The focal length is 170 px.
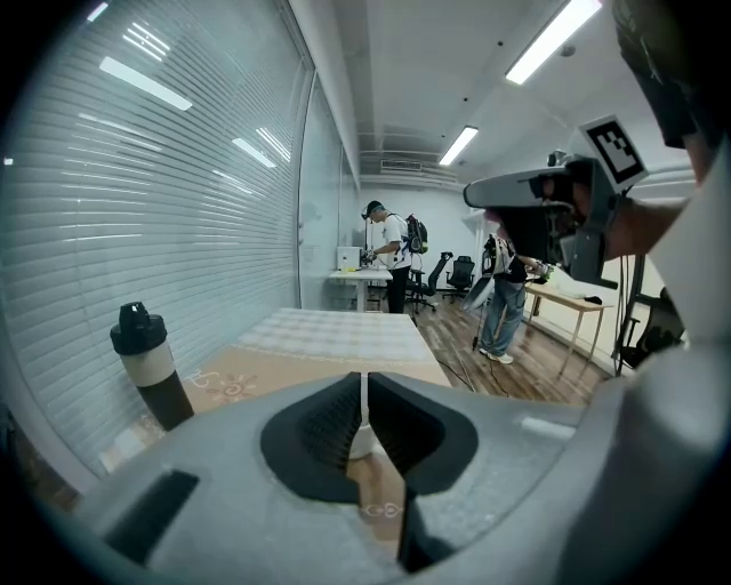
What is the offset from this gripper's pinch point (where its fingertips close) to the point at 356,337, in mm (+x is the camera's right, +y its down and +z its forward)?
(-38, 105, 451)

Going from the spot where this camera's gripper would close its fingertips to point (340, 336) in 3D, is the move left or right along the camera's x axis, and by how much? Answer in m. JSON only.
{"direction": "left", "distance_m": 0.093}

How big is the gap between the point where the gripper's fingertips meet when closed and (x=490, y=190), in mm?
187

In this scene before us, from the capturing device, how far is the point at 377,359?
45.0cm

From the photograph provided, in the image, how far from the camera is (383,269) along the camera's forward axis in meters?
2.238

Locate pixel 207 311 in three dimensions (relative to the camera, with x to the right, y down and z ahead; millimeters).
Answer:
(-448, 60, 384)

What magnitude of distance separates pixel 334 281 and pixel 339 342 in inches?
57.04

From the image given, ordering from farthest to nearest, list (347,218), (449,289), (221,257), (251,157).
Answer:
1. (449,289)
2. (347,218)
3. (251,157)
4. (221,257)

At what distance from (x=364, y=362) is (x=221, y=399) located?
34.4 cm

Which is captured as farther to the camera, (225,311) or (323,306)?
(323,306)

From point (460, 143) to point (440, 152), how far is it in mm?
1233

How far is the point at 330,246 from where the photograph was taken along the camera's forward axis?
171.4cm

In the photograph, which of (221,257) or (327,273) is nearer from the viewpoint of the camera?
(221,257)

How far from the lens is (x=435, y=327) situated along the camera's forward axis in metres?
2.372

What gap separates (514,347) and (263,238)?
2.795 metres

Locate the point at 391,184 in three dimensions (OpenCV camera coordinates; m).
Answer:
(0.607, -2.560, 3.773)

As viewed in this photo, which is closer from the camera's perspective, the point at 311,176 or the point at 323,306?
the point at 311,176

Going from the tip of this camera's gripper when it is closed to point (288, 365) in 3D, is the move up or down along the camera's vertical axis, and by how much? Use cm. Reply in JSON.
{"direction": "down", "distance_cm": 13.9}

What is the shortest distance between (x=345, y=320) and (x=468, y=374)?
1.457 m

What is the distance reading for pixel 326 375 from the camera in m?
0.378

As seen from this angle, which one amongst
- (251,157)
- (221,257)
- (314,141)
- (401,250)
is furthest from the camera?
(401,250)

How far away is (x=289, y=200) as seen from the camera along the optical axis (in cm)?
81.9

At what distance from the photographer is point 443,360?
1.630 metres

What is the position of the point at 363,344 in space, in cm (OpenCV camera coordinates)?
(-0.7, 16.9, 52.1)

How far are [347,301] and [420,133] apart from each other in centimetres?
340.0

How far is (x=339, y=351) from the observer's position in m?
0.481

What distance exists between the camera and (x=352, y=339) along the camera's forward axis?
1.795 ft
